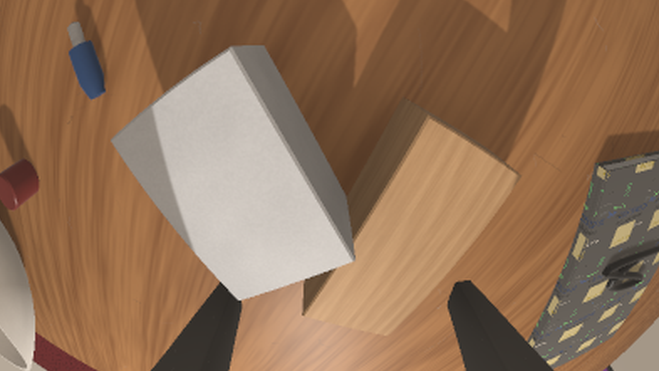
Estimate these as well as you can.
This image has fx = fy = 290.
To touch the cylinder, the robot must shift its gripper 0.162 metres to the left, 0.054 metres up and 0.001 metres back.
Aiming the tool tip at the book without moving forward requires 0.166 metres to the right and 0.012 metres up.
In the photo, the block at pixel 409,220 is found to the right of the gripper.
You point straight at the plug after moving 0.096 metres to the left and 0.098 metres up.
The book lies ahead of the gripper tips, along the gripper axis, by 0.011 metres.
